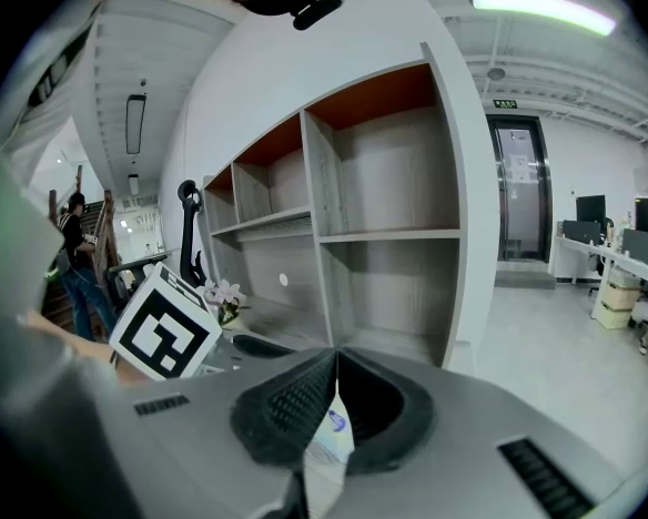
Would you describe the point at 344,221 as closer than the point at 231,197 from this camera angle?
Yes

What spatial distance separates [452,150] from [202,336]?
351 mm

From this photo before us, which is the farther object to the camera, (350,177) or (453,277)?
(350,177)

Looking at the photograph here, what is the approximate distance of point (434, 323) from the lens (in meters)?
0.341

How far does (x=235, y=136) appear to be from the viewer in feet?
2.043

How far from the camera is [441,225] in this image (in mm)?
295

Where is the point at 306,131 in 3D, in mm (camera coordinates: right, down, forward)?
(-37, -252, 284)

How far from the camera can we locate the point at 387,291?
40.0 centimetres

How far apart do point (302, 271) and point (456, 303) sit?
451mm

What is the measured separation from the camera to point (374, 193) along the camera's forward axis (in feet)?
1.187

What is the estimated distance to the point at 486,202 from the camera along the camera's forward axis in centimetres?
22.8

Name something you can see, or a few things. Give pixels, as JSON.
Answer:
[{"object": "pack", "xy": [330, 449]}]

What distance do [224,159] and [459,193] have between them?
956 mm

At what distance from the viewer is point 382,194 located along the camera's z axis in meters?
0.352

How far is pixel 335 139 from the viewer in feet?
1.198

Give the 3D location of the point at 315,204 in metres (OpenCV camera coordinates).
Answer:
(-0.017, -0.107, 0.317)

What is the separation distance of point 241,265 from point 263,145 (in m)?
0.568

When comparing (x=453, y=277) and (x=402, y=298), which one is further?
(x=402, y=298)
